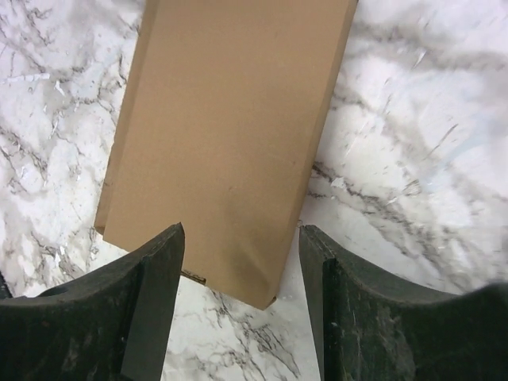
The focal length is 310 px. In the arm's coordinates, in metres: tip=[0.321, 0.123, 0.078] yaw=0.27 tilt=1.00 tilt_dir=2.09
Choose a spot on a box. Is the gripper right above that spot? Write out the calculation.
Box: pixel (232, 78)
Spot straight below the gripper: (265, 226)
Offset right in the picture ≈ -0.020 m
Offset up in the picture ≈ 0.092 m
Picture right, in the arm's axes = (cos(yaw), sin(yaw)) = (cos(0.27), sin(0.27)) = (0.964, 0.267)
Picture up, in the arm's axes = (-sin(yaw), cos(yaw)) = (-0.267, 0.964)
Move = offset right × picture right + offset up × picture up = -0.020 × (0.964, 0.267) + 0.092 × (-0.267, 0.964) = (-0.044, 0.083) m
New position = tip + move = (0.321, 0.123) + (-0.044, 0.083) = (0.277, 0.206) m
Distance to move = √((-0.044)² + 0.083²) = 0.094 m
Lined up (within 0.02 m)? 0.094 ≥ 0.02, so no
